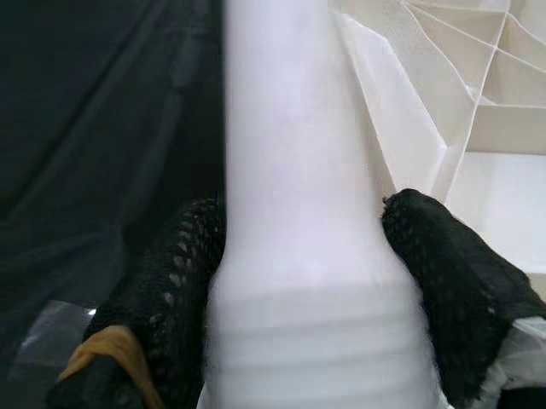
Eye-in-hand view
**Question:** How far away does the leg @ [290, 170] sit from the point where this was shot? [inches]
**Answer:** 3.1 inches

**Question:** Pixel [408, 381] further away than pixel [386, 224]? True or false?
**Answer:** false

**Question:** nearer the camera? pixel [199, 216] or pixel [391, 380]
**Answer:** pixel [391, 380]

**Question:** Checking: how far is the leg @ [290, 170] from pixel [391, 380]? [inches]
**Answer:** 1.8 inches

